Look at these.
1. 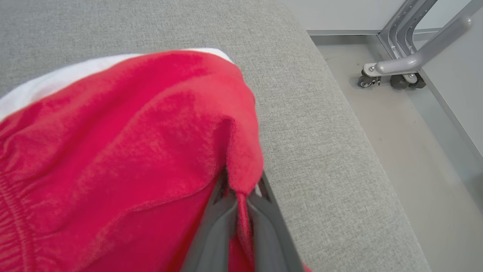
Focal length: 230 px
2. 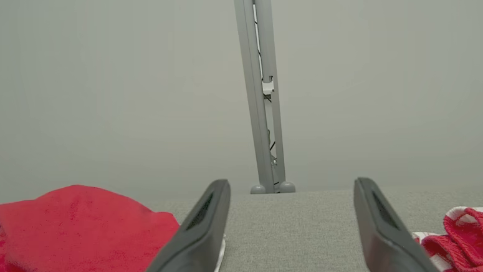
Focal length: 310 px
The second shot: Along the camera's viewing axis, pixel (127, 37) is 71.1 cm out.
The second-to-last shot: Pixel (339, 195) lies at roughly 16.5 cm from the camera.
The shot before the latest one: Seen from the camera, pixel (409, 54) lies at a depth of 77.7 cm.
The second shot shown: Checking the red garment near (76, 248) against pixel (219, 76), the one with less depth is the red garment near (76, 248).
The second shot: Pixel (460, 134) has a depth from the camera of 64.1 cm.
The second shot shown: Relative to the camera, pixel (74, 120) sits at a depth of 79.5 cm.
